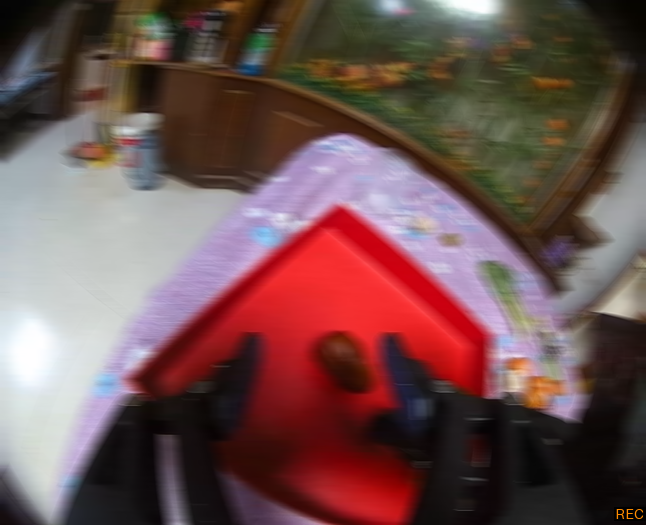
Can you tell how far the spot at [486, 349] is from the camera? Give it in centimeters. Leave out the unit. 22.6
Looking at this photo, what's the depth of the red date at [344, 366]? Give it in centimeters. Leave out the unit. 14.9
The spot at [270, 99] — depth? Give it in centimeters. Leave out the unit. 104.8
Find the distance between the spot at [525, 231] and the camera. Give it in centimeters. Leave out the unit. 119.4
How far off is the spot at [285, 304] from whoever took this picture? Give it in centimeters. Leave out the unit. 18.5
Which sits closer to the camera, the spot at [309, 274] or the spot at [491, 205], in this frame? spot at [309, 274]
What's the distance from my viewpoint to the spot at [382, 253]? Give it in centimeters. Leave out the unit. 25.3
